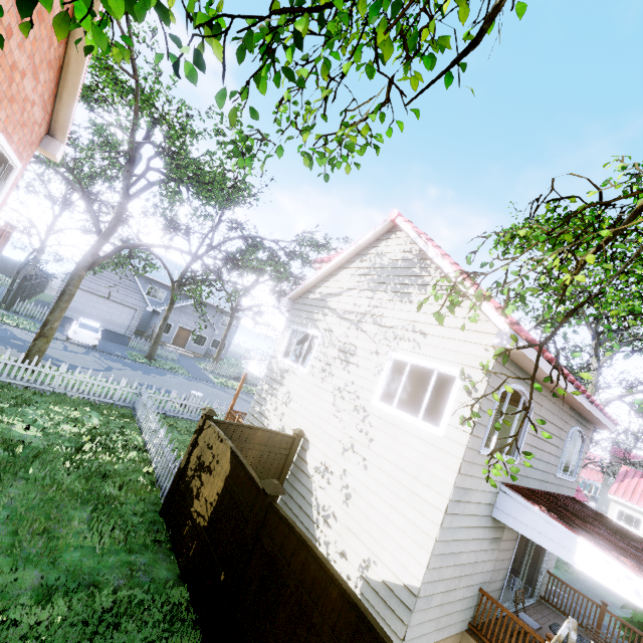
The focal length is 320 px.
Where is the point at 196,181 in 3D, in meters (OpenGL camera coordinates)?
(-5.64, 6.32, -14.49)

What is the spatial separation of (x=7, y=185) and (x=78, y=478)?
6.27m

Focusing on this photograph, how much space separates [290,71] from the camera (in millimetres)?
2998

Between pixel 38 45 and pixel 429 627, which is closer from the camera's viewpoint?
pixel 38 45

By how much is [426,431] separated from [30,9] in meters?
7.42

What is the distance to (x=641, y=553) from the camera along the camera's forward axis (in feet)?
23.3

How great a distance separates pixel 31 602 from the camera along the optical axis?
440 cm

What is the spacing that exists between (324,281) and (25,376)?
425 inches

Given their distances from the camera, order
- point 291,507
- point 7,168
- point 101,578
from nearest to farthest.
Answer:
point 101,578 < point 7,168 < point 291,507

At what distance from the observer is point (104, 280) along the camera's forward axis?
26.3 m

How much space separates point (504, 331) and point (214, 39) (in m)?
6.04

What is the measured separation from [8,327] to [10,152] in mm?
18740

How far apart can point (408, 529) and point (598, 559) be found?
324 centimetres

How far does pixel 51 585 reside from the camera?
4793 mm

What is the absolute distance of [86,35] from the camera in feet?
10.8

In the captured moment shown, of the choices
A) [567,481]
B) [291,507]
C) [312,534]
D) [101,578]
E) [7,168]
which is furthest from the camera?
[567,481]

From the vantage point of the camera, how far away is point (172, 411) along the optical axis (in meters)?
14.0

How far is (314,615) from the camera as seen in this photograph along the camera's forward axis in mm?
3621

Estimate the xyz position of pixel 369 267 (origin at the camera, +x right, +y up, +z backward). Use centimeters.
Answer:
(150, 169, -1012)

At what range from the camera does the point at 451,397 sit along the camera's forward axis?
661 centimetres

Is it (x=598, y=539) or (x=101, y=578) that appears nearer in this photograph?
(x=101, y=578)

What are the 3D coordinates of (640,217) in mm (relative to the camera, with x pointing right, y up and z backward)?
(7023, 2289, -7078)

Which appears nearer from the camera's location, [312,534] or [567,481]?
[312,534]
